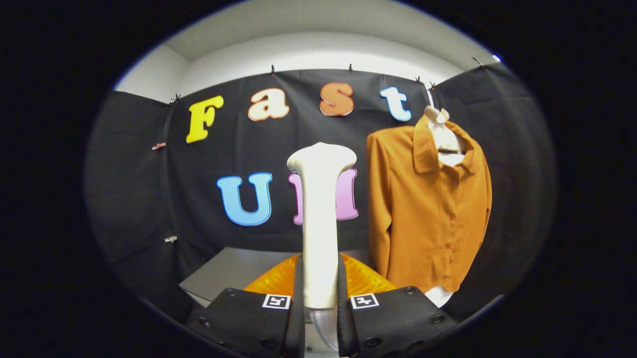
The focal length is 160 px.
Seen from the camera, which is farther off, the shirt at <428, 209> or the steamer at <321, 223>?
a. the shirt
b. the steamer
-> a
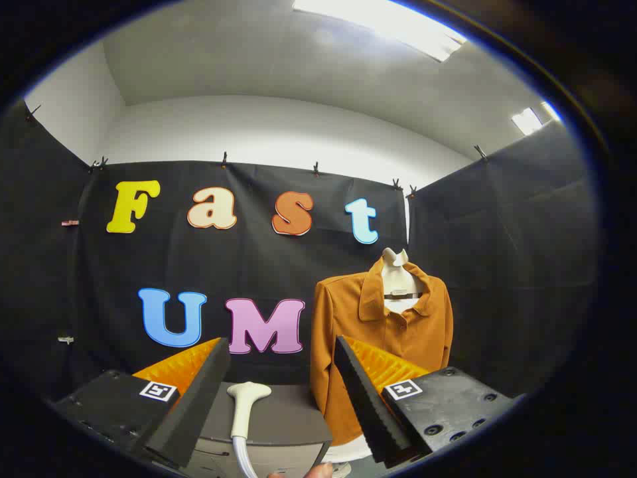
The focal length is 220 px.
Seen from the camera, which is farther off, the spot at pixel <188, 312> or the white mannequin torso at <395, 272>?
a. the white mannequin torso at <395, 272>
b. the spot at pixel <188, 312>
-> b
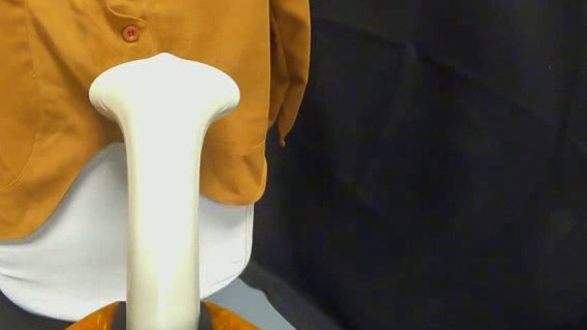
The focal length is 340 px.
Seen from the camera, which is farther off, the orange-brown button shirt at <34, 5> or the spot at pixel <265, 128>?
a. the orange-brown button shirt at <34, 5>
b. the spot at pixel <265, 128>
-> b
